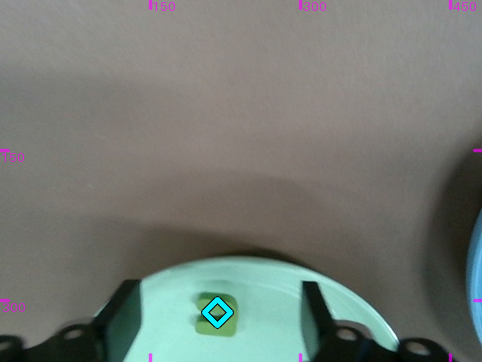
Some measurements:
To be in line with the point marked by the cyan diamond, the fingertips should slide 4 mm left.
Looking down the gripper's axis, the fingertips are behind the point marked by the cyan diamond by 38 mm.
